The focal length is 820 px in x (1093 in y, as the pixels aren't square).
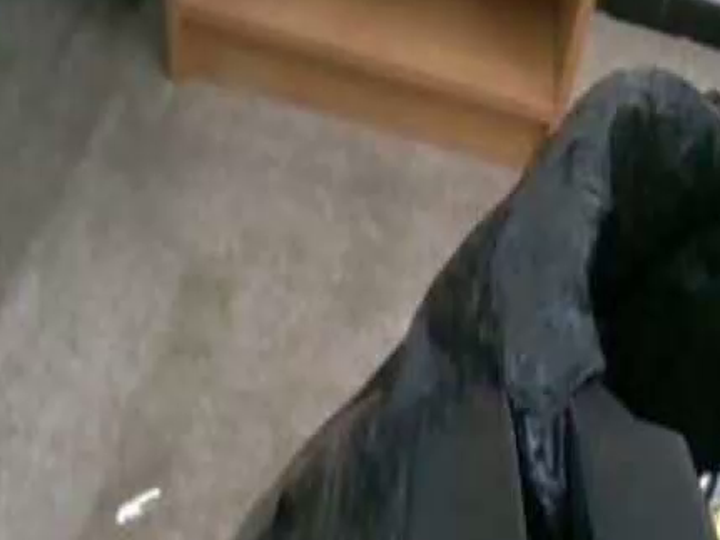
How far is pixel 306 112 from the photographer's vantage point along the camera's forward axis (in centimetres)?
87.8

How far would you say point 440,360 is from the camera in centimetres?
12.8

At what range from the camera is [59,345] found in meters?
0.66

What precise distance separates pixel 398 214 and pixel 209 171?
0.585 feet

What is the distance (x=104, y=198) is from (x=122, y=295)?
0.313ft

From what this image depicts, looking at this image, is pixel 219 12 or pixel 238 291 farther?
pixel 219 12

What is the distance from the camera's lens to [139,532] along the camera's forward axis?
0.57m

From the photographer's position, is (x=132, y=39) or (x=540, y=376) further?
(x=132, y=39)

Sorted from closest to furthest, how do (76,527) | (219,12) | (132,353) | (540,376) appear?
(540,376)
(76,527)
(132,353)
(219,12)

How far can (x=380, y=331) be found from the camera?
2.322ft

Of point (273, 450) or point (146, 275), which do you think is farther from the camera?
point (146, 275)

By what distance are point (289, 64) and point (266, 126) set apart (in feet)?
0.18

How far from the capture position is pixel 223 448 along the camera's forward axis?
2.026 feet

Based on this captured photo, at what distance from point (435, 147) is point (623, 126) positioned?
0.71 meters

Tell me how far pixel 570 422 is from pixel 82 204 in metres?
0.70

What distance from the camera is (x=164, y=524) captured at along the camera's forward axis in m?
0.57

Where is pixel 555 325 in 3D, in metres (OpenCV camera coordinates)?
(0.028, 0.006, 0.117)

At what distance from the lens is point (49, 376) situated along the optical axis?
0.64m

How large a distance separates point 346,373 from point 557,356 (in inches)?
22.32

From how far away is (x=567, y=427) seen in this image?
108 mm

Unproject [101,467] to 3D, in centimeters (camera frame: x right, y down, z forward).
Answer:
(-18.1, 10.6, 59.7)

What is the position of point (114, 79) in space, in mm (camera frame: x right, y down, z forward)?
(-239, -138, 869)

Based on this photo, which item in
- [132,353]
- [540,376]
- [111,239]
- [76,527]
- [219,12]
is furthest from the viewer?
[219,12]
